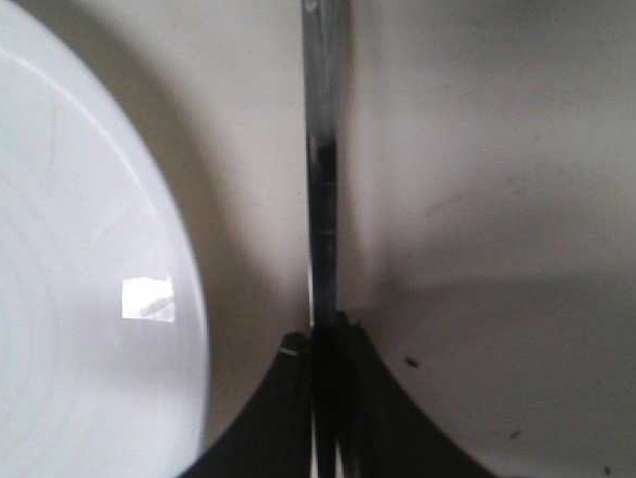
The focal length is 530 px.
Q1. What is the depth value of pixel 115,222? [centimetres]
A1. 13

Q2. Distance of pixel 28,190 from the lens? [centimetres]
A2. 13

Q3. Say whether pixel 417,101 is located less than 5 cm from the camera that shot this.
A3. No

Q4. From where this photo was taken, how far away is pixel 14,203? [centimetres]
A4. 13

Q5. please estimate depth for pixel 434,19
[centimetres]
A5. 12

Q6. What's the range from the camera to pixel 45,17? [centimetres]
A6. 13

